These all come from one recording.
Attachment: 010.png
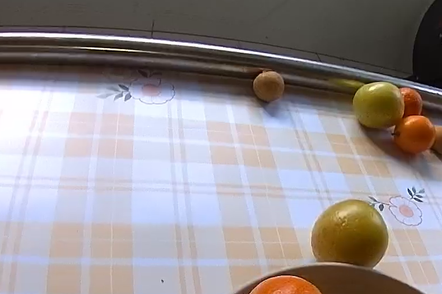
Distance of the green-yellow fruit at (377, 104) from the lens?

37.2 centimetres.

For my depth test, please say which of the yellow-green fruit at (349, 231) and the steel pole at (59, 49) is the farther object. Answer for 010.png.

The steel pole.

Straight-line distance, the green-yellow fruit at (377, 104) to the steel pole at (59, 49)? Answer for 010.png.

28.1 centimetres.

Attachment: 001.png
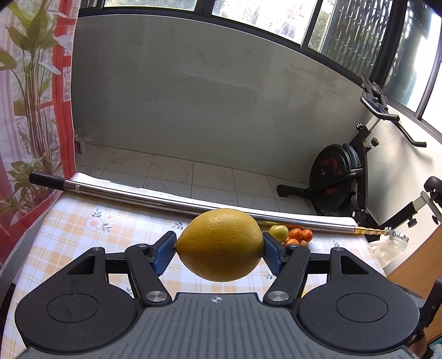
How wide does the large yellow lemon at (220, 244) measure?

5.4 centimetres.

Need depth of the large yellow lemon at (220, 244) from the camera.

12.0 centimetres.

